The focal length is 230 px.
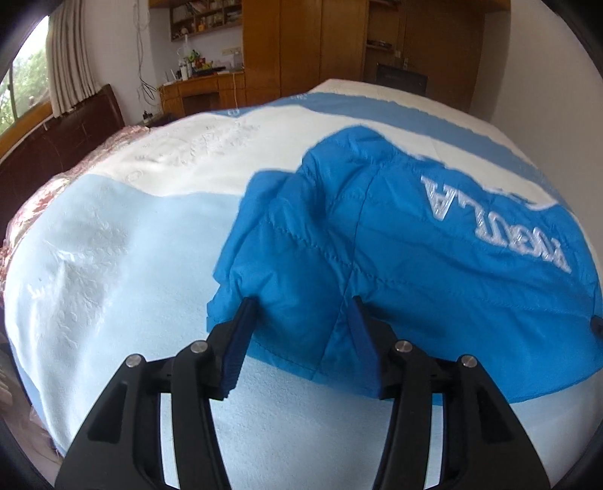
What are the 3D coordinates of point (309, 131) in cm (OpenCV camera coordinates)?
(1.1, -21.0, 38.3)

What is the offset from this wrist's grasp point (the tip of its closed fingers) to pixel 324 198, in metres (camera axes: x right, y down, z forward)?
(0.016, -0.071, 0.037)

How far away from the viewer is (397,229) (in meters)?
0.153

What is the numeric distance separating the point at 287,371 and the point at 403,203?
14.3 cm

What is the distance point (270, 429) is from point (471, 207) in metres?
0.234

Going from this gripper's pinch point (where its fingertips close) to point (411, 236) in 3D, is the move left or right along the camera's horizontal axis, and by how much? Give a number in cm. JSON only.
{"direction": "right", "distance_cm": 7.7}

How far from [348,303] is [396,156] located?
0.165 meters

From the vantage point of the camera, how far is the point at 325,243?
139mm

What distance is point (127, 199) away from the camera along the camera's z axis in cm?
26.0

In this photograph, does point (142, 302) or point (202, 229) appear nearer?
point (142, 302)

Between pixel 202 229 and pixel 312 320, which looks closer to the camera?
pixel 312 320

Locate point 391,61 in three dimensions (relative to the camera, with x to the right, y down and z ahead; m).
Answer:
(0.858, -1.801, 1.581)

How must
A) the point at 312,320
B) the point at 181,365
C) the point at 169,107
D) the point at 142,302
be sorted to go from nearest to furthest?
the point at 181,365, the point at 312,320, the point at 142,302, the point at 169,107

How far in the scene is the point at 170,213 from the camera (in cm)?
24.1

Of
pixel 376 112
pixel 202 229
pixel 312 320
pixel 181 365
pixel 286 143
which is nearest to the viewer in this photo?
pixel 181 365

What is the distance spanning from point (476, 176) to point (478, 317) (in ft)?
1.120

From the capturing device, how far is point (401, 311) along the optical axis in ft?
0.405

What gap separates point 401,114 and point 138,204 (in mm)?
659

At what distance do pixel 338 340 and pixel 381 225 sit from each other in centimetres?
8.3

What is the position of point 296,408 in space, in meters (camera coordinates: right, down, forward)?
(-0.004, 0.098, 0.116)

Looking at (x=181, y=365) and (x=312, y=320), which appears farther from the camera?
(x=312, y=320)

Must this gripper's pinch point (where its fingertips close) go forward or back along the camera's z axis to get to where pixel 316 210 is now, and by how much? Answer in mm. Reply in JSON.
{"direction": "forward", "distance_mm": 24}

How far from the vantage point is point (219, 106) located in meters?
2.086

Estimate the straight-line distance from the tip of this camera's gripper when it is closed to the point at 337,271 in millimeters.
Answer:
29

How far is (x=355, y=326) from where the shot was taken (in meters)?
0.104

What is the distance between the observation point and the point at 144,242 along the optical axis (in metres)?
0.210

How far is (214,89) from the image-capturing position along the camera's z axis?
74.07 inches
